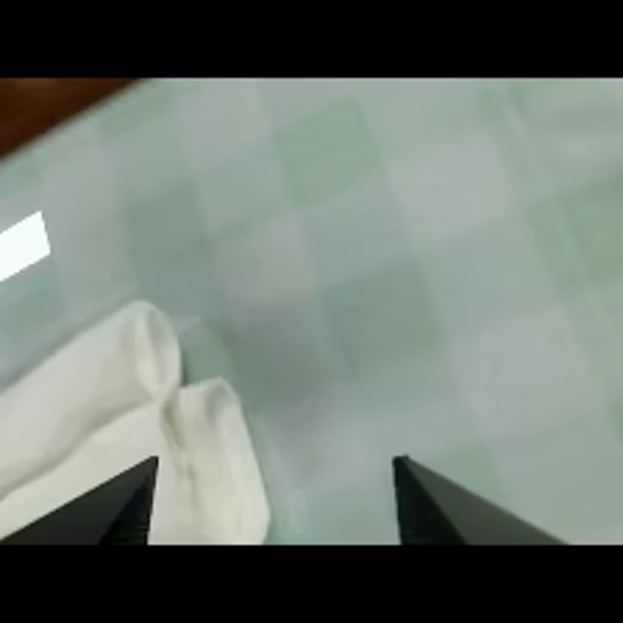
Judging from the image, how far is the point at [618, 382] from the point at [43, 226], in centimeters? about 27.6 centimeters
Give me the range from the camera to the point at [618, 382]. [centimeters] about 22.4 centimeters
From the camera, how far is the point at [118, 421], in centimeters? about 30.2 centimeters
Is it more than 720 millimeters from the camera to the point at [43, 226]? no
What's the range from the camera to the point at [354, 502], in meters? about 0.252 meters
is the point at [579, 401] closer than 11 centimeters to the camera no
